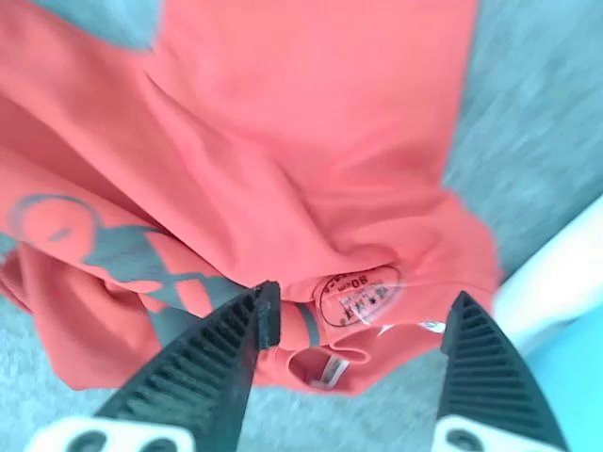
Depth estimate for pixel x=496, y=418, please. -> Around 7.8 centimetres.
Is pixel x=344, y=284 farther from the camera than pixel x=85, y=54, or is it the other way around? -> That would be pixel x=344, y=284.
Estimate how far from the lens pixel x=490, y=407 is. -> It's roughly 8.1 centimetres from the lens.
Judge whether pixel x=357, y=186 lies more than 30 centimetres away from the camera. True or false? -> false
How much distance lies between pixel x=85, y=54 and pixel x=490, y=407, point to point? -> Just about 17.4 centimetres.
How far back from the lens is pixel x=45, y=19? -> 16.0 centimetres.
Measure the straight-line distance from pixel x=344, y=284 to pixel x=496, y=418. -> 12.5 centimetres or so.
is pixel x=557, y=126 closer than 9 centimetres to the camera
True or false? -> false
